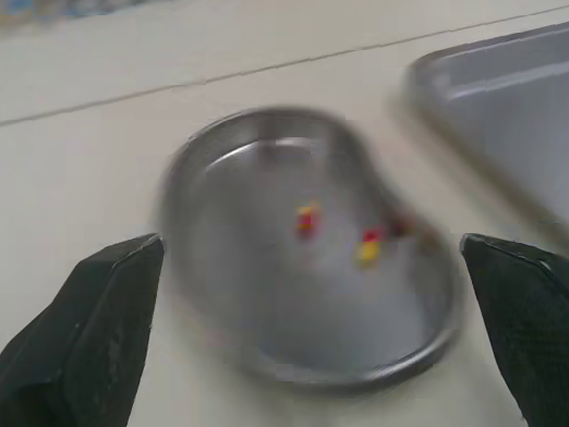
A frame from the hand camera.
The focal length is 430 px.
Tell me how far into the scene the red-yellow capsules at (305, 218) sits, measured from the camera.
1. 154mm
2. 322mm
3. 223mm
3
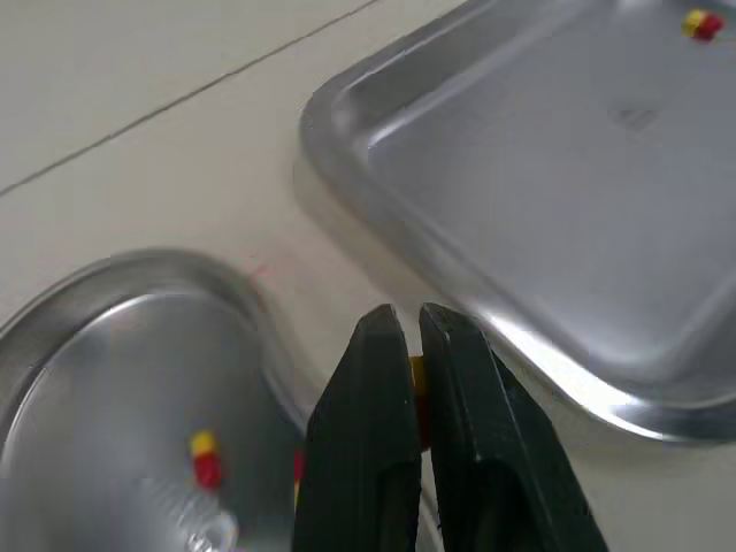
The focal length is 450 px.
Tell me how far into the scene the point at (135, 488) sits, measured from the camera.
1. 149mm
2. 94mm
1
